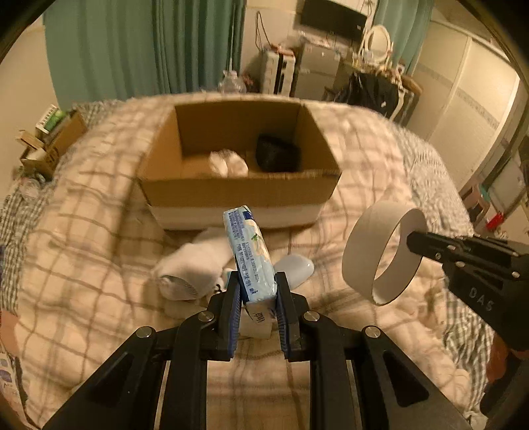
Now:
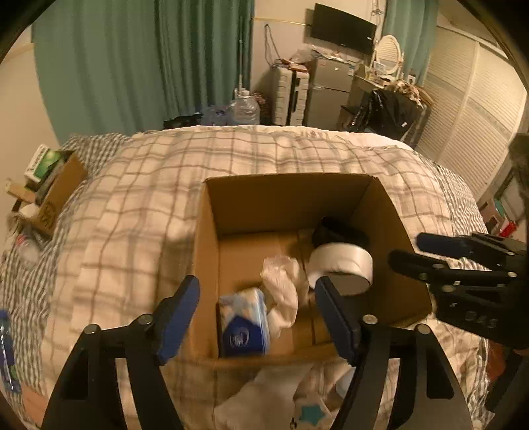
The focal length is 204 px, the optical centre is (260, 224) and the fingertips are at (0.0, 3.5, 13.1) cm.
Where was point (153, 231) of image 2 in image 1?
[136, 150]
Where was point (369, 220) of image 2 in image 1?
[301, 136]
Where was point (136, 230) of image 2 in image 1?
[124, 150]
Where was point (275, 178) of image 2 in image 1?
[226, 104]
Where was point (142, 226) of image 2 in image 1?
[129, 148]
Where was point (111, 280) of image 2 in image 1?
[99, 183]
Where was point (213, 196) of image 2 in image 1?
[179, 118]
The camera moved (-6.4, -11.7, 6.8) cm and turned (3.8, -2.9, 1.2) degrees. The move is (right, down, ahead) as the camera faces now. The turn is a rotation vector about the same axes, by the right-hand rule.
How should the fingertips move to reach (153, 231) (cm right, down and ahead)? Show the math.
Match in image 1: (136, 150)
Lens distortion: too large to triangulate
Depth by eye ≈ 25.4 cm
Right of the camera ≈ -14.8 cm
Down from the camera ≈ 1.0 cm
From the fingertips = (right, down, depth) - fingertips = (-14.8, 1.0, 25.4) - (0.0, 3.5, 13.1) = (-14.8, -2.5, 12.3) cm
Is that point where the fingertips would close? no
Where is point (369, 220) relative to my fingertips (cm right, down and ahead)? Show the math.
Match in image 1: (301, 136)
Lens distortion: too large to triangulate
Depth by eye ≈ 23.5 cm
Right of the camera ≈ 14.1 cm
Down from the camera ≈ -0.5 cm
From the fingertips = (right, down, depth) - fingertips = (14.1, -0.5, 23.5) - (0.0, 3.5, 13.1) = (14.1, -4.0, 10.4) cm
Is that point where the fingertips would close? no
